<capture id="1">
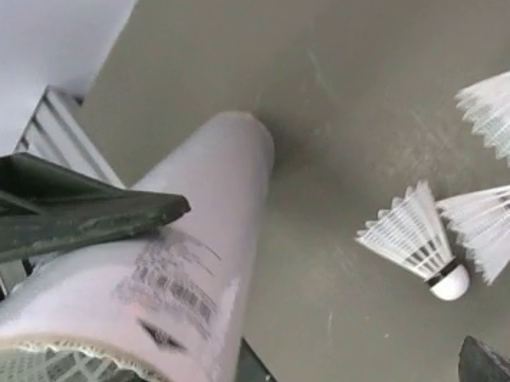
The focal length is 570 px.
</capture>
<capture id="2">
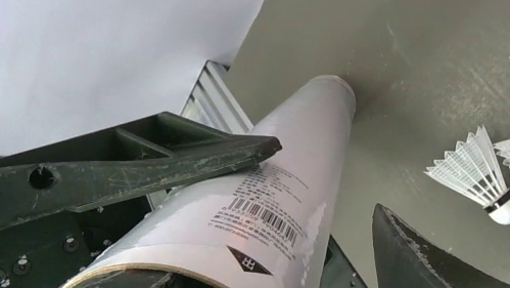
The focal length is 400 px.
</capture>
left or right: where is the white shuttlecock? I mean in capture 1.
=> right
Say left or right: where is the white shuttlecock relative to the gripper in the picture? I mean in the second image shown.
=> right
